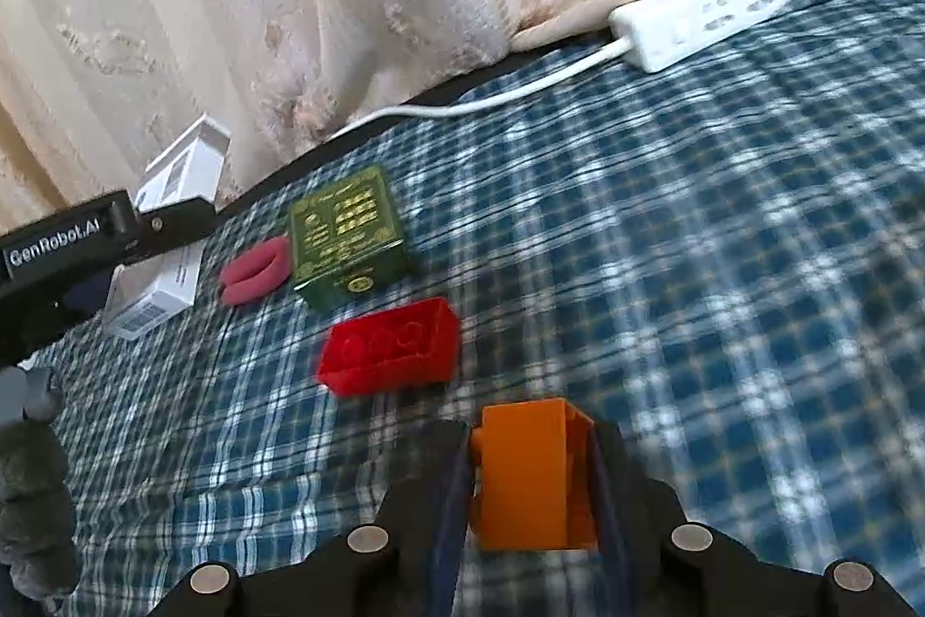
In this image, is the red toy brick near x=407, y=346 narrower than 1.7 cm? True or false?
False.

Give an estimate of the distance between the white power strip near x=664, y=26 and the orange block near x=529, y=448. (Unit: centimetres) No need to be exact. Answer in a sentence.
I get 31 cm.

How far away does the red toy brick near x=407, y=346 sit from the point where this was shot (centimetres)? No need to be exact. Answer in a sentence.
The camera is 23 cm from the red toy brick near x=407, y=346.

what is distance of the orange block near x=529, y=448 to the camera
(Unit: centimetres) No need to be exact. Tell me briefly.
Approximately 11 cm.

